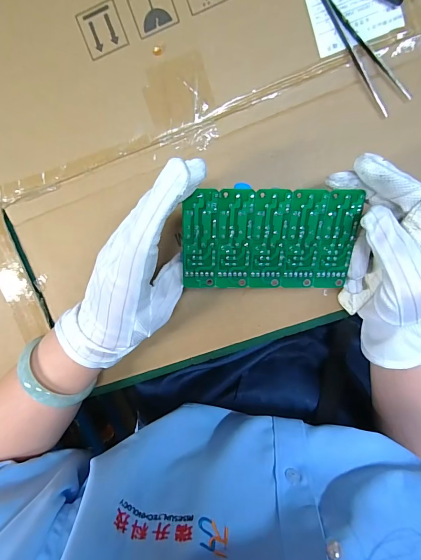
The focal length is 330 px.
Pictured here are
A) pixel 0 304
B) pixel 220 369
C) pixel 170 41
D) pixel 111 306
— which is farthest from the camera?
pixel 220 369

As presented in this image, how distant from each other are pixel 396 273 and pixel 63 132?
0.984ft

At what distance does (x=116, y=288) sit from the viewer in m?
0.221

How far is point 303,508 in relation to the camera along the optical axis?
245mm

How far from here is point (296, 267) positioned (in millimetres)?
260

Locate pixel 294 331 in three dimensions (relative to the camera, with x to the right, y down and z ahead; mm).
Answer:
(82, 50, 325)

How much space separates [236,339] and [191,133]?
196mm

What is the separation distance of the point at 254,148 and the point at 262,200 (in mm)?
84

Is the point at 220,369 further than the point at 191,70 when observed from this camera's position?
Yes

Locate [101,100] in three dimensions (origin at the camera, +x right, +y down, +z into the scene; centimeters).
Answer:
(-9.8, -16.2, 29.0)

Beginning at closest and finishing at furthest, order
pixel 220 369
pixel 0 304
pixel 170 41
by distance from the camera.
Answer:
pixel 170 41 → pixel 0 304 → pixel 220 369

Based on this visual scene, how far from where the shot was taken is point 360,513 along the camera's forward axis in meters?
0.238

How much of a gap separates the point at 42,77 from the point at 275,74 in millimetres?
207

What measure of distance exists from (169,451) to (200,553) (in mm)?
81

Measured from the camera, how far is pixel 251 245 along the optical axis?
25.0 centimetres

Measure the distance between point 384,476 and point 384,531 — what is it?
1.92 inches

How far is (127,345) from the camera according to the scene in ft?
0.846

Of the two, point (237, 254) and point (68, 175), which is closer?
point (237, 254)

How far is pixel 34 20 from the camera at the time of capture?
28.2 cm

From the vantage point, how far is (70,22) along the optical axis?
0.279m

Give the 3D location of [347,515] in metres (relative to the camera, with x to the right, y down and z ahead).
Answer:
(0.095, 0.165, 0.234)

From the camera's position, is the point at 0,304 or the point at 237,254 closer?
the point at 237,254

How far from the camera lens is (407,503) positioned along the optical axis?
0.257 metres
